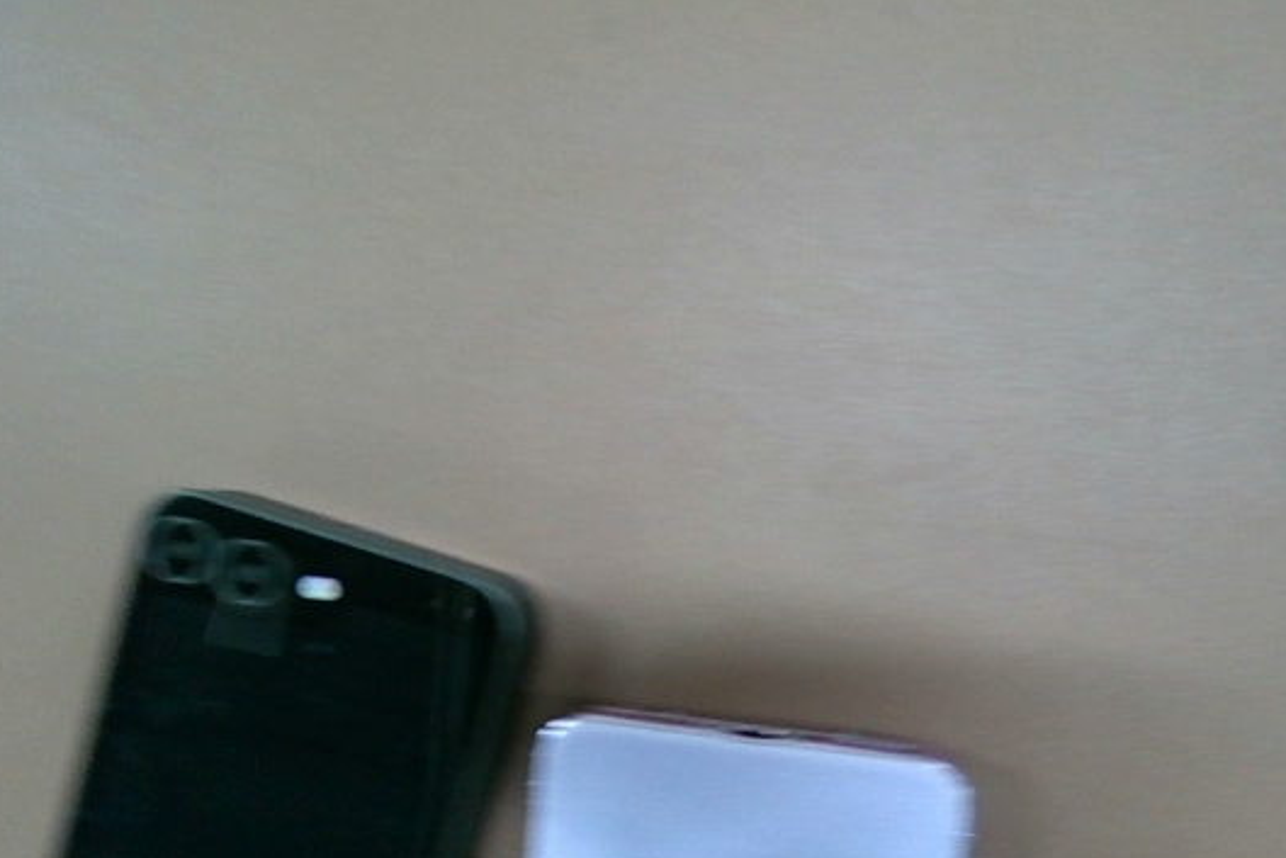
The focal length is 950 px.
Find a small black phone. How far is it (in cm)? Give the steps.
Pixel: (314, 679)
Edge pixels: (106, 687), (484, 798)
Apparent size = √((484 - 106)² + (798 - 687)²) = 394 px
True size ≈ 7.1 cm
Distance from the camera = focal length × true size / apparent size = 950 × 7.1 / 394 = 17.1 cm
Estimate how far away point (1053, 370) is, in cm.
16.6
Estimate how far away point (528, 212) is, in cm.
17.2
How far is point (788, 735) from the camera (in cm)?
16.8
